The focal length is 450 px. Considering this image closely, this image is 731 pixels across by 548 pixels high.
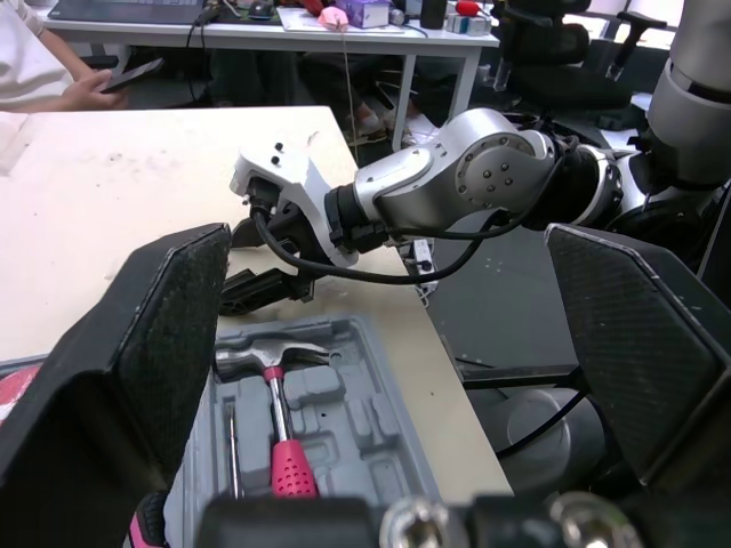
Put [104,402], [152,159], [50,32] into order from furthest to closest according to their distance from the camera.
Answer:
[50,32], [152,159], [104,402]

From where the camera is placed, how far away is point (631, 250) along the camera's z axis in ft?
0.24

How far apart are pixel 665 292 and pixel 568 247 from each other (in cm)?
3.1

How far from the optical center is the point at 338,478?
0.828 ft

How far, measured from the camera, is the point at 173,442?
7.0 centimetres

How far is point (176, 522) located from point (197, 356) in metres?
0.20

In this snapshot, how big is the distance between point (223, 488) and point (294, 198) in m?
0.18

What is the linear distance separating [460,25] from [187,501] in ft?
4.52

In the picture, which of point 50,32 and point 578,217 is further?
point 50,32

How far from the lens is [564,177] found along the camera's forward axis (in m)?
0.30

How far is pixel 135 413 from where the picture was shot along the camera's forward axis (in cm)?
6.0

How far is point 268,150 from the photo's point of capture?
11.92 inches

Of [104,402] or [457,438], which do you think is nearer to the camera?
[104,402]

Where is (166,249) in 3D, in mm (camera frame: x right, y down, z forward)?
(-33, -4, 75)

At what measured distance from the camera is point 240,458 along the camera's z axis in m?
0.26

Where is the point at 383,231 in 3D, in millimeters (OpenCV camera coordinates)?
(12, -30, 313)

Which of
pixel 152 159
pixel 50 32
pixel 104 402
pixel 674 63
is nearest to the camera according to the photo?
pixel 104 402

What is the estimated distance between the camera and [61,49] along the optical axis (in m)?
1.04

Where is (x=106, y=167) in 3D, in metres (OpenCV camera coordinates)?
(-0.317, -0.131, 0.547)

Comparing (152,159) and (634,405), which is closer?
(634,405)

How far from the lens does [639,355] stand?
2.74 inches

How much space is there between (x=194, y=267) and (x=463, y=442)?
249 millimetres
